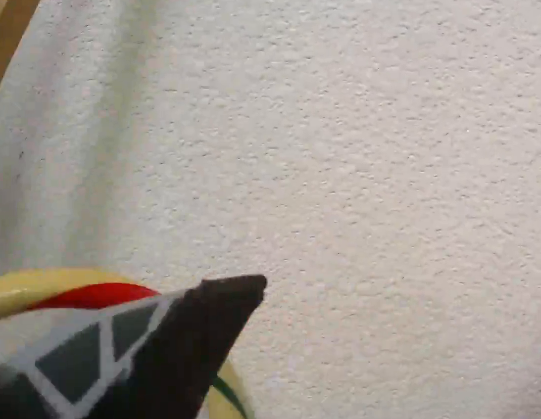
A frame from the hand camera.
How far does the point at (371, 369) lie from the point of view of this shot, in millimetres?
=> Roughly 277 millimetres
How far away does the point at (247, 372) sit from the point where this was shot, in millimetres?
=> Roughly 316 millimetres
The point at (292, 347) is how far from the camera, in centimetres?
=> Roughly 29.7 centimetres
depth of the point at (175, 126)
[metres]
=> Roughly 0.298 metres
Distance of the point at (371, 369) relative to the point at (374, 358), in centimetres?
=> Roughly 0.8 centimetres
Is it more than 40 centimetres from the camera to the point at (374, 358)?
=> No
